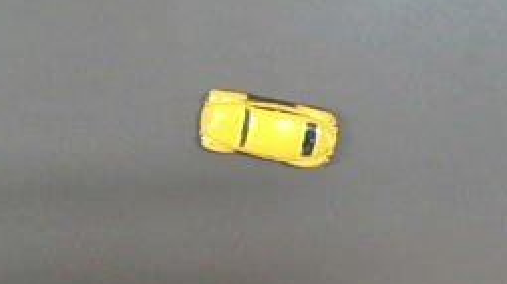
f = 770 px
[request] What's the biggest dimension of the yellow beetle car? Report lengths in cm. Answer in a sentence.
[reply] I'd say 10.2 cm.
[request] Report the depth value at the yellow beetle car. Report lengths in cm. Tell me briefly.
[reply] 57.4 cm or so.
[request] The yellow beetle car — how wide is it in reality? Report lengths in cm. Tell me briefly.
[reply] About 4.5 cm.
